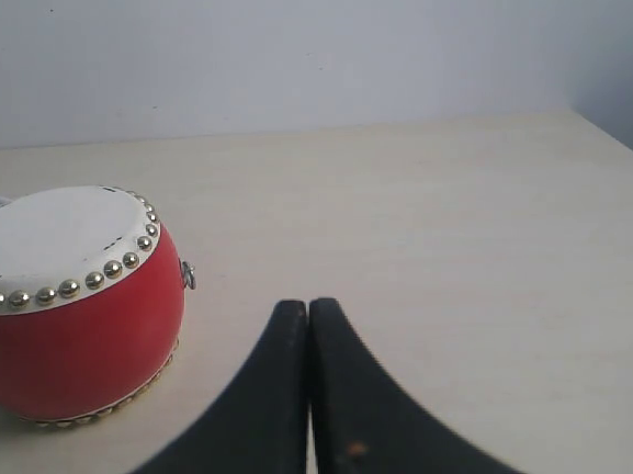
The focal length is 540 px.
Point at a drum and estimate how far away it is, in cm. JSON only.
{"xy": [70, 277], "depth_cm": 28.8}
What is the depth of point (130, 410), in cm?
33.9
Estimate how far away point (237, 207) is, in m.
0.544
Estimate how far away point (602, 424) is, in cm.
32.5
